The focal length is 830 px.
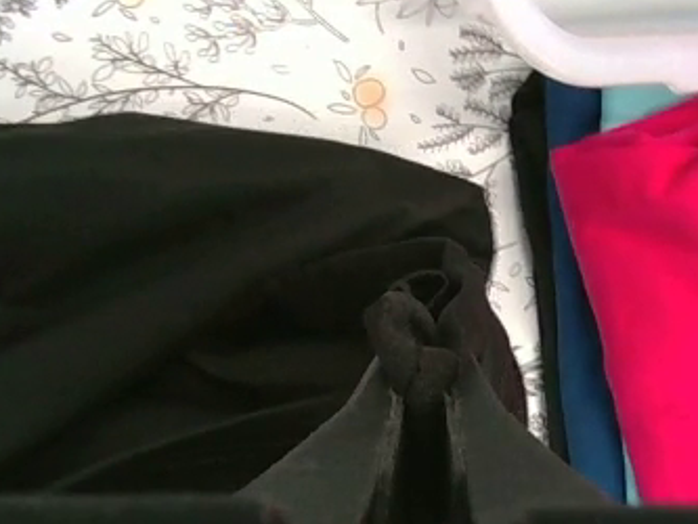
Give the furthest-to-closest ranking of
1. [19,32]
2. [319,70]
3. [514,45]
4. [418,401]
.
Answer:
1. [319,70]
2. [19,32]
3. [514,45]
4. [418,401]

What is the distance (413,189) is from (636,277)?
88 mm

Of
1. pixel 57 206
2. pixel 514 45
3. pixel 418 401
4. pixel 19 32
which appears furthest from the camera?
pixel 19 32

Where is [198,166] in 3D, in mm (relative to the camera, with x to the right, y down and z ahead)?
(-48, -31, 270)

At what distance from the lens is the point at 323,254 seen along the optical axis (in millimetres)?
279

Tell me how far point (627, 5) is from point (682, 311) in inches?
5.57

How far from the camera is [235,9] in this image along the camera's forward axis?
31.1 centimetres

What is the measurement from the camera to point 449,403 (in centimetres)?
11.1

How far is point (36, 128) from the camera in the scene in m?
0.270

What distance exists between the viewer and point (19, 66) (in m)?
0.294

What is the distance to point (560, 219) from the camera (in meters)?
0.325

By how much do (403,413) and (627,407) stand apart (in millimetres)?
226

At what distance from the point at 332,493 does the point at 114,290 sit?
199 mm

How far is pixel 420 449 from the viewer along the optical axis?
11.4 centimetres

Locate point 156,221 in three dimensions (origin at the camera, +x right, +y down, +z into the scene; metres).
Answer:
(-0.060, -0.013, 0.265)

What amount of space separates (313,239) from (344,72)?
8.2cm

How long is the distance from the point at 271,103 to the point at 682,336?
0.177 meters

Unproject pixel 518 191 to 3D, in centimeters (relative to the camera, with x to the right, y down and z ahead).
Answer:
(7.2, -3.0, 34.5)

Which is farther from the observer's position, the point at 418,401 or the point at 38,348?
the point at 38,348

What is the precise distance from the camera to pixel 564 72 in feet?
0.761

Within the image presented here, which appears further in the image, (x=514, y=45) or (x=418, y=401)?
(x=514, y=45)

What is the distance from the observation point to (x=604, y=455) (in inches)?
13.11

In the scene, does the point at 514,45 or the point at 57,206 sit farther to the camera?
the point at 57,206
